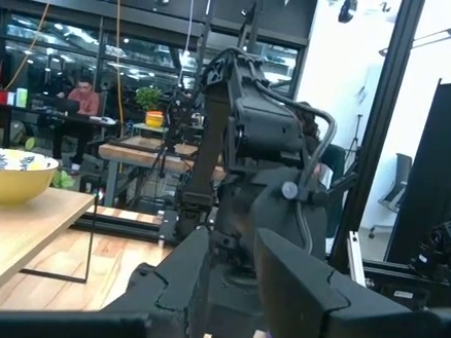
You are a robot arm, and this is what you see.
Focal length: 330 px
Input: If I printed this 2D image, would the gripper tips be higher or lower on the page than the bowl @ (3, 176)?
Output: lower
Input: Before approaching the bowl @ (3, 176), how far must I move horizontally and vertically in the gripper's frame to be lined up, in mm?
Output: left: 226; down: 54
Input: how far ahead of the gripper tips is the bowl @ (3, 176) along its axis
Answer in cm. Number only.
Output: 24.1
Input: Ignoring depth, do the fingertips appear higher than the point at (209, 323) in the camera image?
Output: yes
